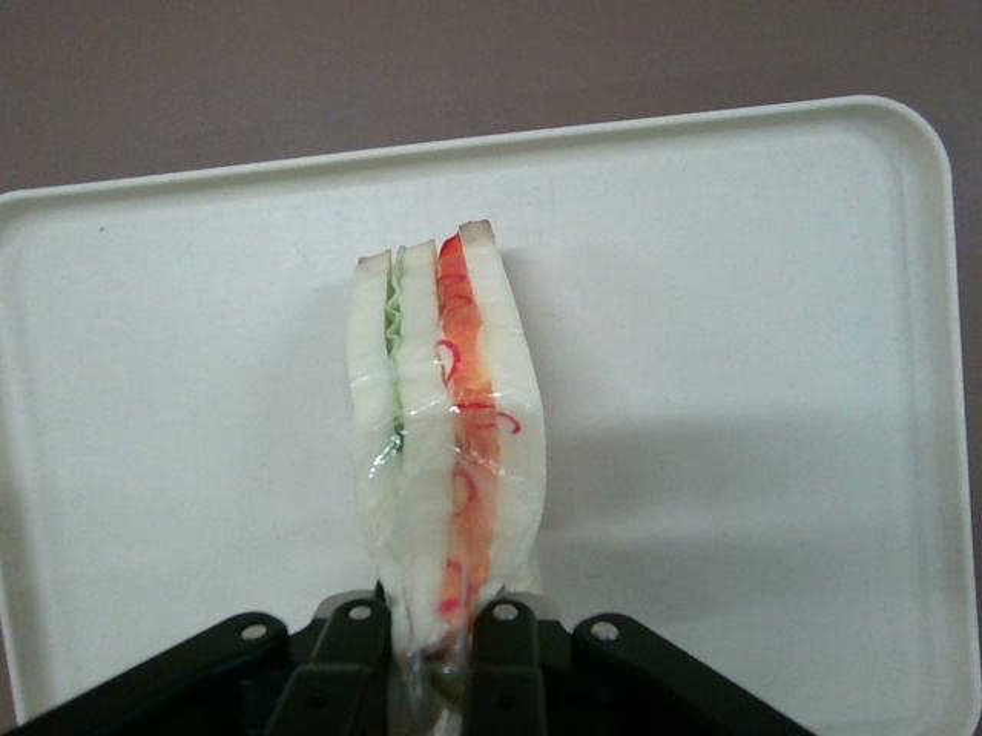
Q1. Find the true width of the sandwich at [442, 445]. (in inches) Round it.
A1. approx. 2 inches

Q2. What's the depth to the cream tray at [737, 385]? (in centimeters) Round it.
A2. approx. 23 centimeters

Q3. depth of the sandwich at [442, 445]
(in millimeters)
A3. approx. 142 millimeters

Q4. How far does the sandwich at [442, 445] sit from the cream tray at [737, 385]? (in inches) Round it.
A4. approx. 6 inches

